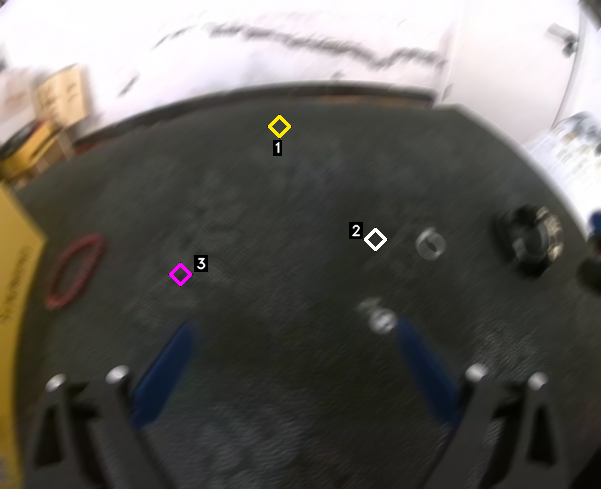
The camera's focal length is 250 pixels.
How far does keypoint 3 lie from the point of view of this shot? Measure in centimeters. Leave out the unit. 14.9
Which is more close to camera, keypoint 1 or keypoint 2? keypoint 2
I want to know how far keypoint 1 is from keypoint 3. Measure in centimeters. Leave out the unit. 19.8
